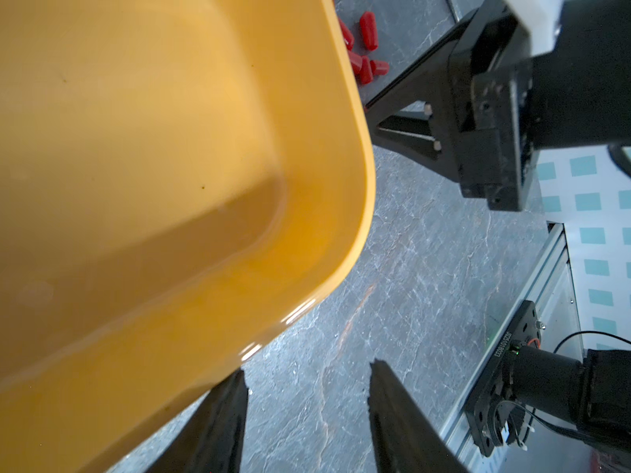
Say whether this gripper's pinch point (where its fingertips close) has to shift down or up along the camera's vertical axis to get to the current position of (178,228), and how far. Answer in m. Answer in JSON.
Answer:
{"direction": "up", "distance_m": 0.052}

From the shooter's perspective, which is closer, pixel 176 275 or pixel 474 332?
pixel 176 275

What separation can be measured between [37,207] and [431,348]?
0.294 m

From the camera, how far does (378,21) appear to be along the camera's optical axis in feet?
0.724

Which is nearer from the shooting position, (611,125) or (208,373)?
(208,373)

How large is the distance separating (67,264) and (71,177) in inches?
1.32

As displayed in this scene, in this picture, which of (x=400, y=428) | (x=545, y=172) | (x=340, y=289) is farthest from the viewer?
(x=545, y=172)

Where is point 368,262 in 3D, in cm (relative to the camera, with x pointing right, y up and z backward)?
(4.1, -1.9, -21.1)

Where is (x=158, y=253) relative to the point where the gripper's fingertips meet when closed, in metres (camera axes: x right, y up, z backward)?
(-0.070, 0.041, -0.026)

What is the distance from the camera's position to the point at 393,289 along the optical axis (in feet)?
0.752

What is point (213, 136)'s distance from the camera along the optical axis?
0.136m

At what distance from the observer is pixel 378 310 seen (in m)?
0.218

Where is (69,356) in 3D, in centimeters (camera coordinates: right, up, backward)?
(-10.0, -4.5, -10.3)

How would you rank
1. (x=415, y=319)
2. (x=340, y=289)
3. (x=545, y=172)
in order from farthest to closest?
1. (x=545, y=172)
2. (x=415, y=319)
3. (x=340, y=289)

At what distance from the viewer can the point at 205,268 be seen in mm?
135

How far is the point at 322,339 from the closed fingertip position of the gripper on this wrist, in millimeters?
91

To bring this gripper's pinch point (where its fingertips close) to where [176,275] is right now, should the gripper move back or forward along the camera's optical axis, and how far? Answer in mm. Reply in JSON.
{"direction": "forward", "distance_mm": 31}

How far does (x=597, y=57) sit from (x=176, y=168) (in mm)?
174

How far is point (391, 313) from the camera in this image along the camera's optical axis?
0.745 feet

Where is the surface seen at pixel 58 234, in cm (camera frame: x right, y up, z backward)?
(-10.3, 0.1, -10.1)

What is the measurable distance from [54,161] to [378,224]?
19.6 cm

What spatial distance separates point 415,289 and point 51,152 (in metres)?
0.258

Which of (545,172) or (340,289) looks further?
(545,172)

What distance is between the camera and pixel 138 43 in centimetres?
11.6

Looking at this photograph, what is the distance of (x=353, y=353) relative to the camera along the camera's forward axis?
20.1 cm

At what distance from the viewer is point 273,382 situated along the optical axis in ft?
0.533

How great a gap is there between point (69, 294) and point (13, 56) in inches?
3.45
